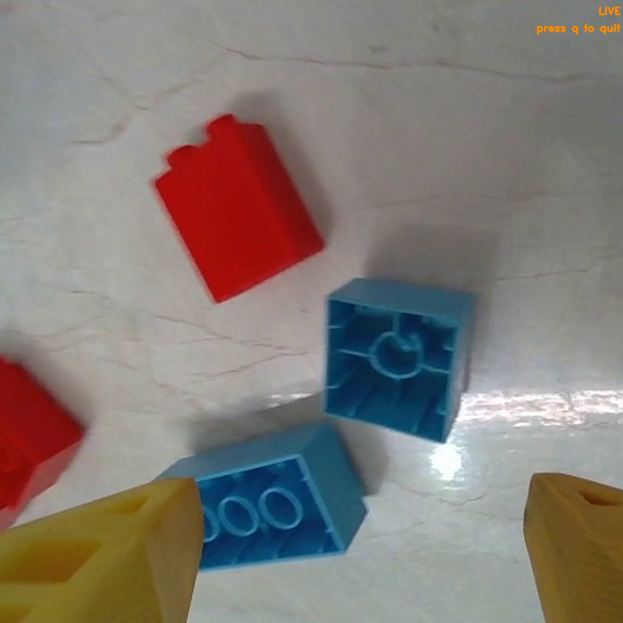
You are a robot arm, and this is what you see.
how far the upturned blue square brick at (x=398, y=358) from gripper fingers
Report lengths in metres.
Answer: Around 0.051 m.
